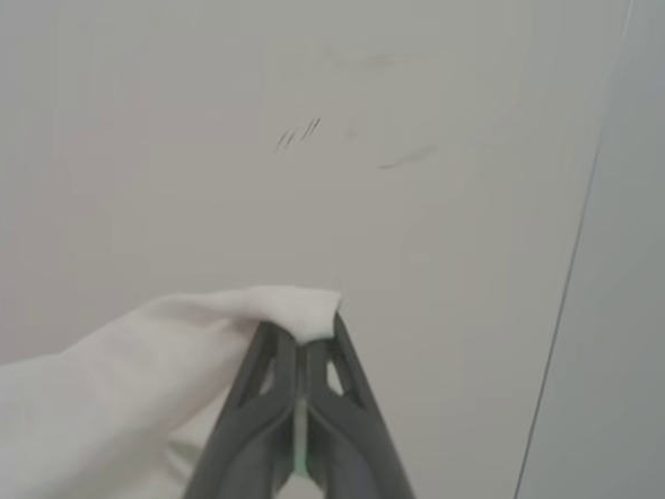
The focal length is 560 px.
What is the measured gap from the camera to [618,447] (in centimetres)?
51.1

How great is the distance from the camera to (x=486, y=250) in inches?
18.65

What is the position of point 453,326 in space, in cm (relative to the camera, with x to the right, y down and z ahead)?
(10.0, 6.4, 47.6)

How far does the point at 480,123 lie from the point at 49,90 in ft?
1.140

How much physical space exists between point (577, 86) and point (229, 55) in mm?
291

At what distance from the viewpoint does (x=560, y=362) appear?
0.499 meters

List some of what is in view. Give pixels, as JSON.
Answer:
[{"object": "garment", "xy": [47, 452]}]

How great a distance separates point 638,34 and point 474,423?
359mm

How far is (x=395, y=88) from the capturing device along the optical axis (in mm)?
452

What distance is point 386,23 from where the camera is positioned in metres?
0.448

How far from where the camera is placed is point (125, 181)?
43.3cm

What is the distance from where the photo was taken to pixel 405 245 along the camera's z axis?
460 millimetres

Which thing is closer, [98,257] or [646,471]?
[98,257]

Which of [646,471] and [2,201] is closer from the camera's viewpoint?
[2,201]

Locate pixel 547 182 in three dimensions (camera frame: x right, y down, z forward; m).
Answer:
(0.179, -0.056, 0.478)

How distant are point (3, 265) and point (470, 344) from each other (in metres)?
0.385

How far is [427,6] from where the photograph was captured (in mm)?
450
